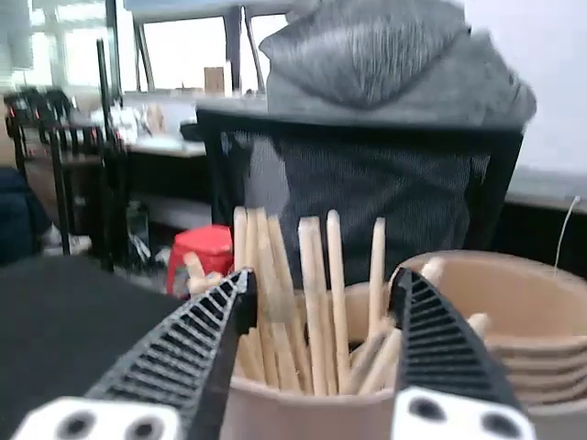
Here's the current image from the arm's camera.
Please compute the straight-line distance between the spot at x=537, y=248 and the spot at x=82, y=293. I need it in millimetres. Digits only. Answer: 1245
the depth at the spot at x=139, y=304 (millimetres)? Digits only. Answer: 526
Which of the spot at x=576, y=88 and the spot at x=483, y=238 is the camera farther from? Answer: spot at x=576, y=88
